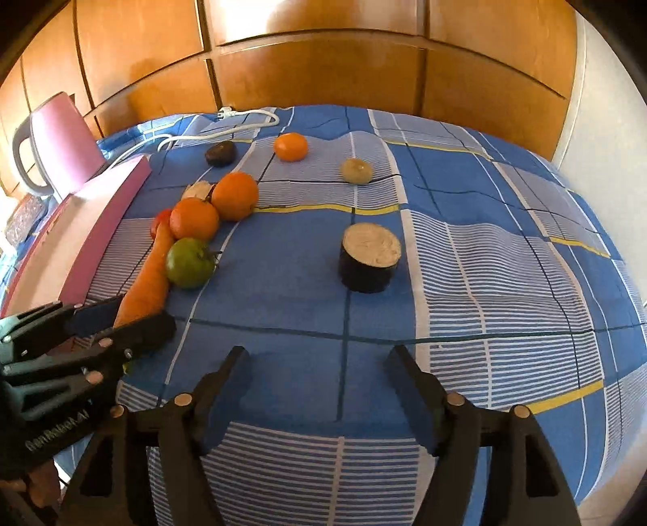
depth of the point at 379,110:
37.2 centimeters
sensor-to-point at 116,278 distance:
15.7 centimeters
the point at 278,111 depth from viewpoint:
35.4 centimeters
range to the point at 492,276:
14.1 centimeters
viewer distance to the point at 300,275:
15.1 centimeters
